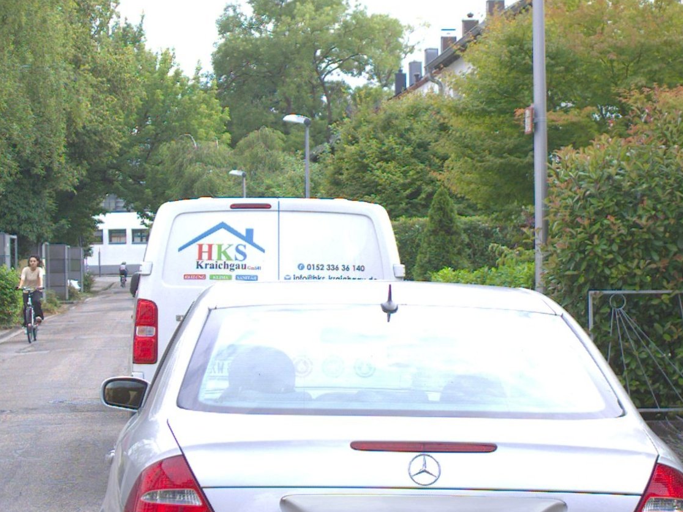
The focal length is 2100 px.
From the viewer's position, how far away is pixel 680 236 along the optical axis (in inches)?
602

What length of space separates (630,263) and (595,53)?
12.9 ft

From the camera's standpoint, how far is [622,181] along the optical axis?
15.6m

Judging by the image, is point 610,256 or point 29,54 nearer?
point 610,256

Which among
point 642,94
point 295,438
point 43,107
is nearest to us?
point 295,438

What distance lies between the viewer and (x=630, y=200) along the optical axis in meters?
15.2

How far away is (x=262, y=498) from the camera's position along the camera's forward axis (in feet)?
17.8

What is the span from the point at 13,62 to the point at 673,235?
116 ft

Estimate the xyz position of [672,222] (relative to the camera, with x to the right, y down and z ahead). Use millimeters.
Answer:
(2406, -246, 15384)

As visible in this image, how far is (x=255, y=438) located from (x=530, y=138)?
13.6 metres

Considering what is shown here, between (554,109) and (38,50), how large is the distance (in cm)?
3188

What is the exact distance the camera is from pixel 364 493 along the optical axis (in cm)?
548

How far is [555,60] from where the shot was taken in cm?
1917

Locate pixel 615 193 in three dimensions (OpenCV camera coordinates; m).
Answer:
(1.98, -0.45, 15.30)

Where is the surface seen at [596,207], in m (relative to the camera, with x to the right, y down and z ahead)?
(1.85, -0.34, 15.35)

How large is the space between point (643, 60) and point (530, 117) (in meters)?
1.21

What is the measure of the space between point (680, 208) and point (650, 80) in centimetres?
313

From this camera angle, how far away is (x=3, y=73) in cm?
4871

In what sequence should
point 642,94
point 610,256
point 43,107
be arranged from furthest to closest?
point 43,107 → point 642,94 → point 610,256

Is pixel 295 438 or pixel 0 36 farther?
pixel 0 36

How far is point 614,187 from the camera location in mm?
15315

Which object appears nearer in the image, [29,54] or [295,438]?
[295,438]

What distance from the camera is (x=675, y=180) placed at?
613 inches
